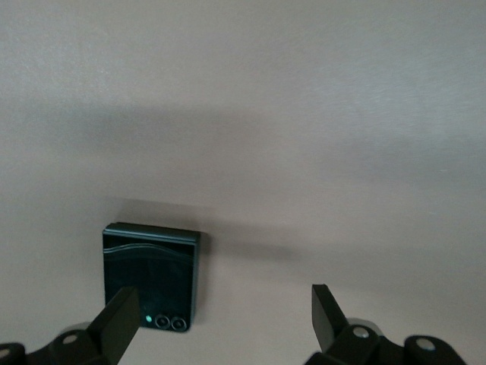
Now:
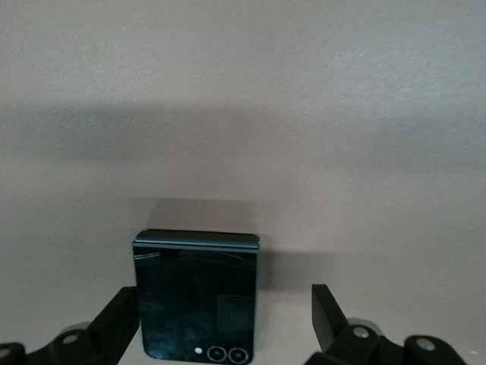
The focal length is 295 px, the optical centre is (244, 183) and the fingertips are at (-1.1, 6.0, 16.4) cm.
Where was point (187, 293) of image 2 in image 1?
[141, 273]
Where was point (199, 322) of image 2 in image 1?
[150, 296]
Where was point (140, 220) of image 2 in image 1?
[111, 214]
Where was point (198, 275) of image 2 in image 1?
[151, 260]
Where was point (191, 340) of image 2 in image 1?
[143, 310]
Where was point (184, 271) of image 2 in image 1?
[140, 256]
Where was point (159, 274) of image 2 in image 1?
[121, 257]
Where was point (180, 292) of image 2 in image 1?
[136, 272]
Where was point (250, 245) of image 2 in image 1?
[188, 238]
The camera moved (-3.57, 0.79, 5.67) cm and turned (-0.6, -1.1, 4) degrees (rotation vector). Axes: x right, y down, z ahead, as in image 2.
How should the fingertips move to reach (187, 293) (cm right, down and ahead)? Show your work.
Same point in image 1: (141, 273)
Lens distortion: small
Corrected for the turn = (141, 273) rotated by (0.6, 1.1, -4) degrees = (154, 276)
Parallax in x = 154 - 187 = -33 px
Pixels from centre = 154 - 244 = -90 px
Depth = (focal length * move right - pixels from centre * move ahead) / parallax = (295 * (-3.57) - (-90) * 5.67) / (-33) = (-1053.15 - (-510.3)) / (-33) = -542.85 / (-33) = 16.4 cm
Right of the camera = (x - centre x) * depth / focal length = (187 - 244) * 16.4 / 295 = -3.2 cm
Down from the camera = (y - centre y) * depth / focal length = (293 - 183) * 16.4 / 295 = 6.1 cm
Offset = (right, down, depth) - fingertips = (-3.2, 6.1, 16.4) - (-1.1, 6.0, 16.4) = (-2.1, 0.1, 0.0) cm
Between the fingers? maybe
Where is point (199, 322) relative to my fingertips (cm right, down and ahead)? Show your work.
Same point in image 1: (150, 296)
Lens distortion: small
Corrected for the turn = (150, 296) rotated by (0.6, 1.1, -4) degrees = (164, 298)
Parallax in x = 164 - 199 = -35 px
Pixels from centre = 164 - 244 = -80 px
Depth = (focal length * move right - pixels from centre * move ahead) / parallax = (295 * (-3.57) - (-80) * 5.67) / (-35) = (-1053.15 - (-453.6)) / (-35) = -599.55 / (-35) = 17.1 cm
Right of the camera = (x - centre x) * depth / focal length = (199 - 244) * 17.1 / 295 = -2.6 cm
Down from the camera = (y - centre y) * depth / focal length = (322 - 183) * 17.1 / 295 = 8.1 cm
Offset = (right, down, depth) - fingertips = (-2.6, 8.1, 17.1) - (-1.1, 6.0, 16.4) = (-1.5, 2.1, 0.7) cm
Between the fingers? no
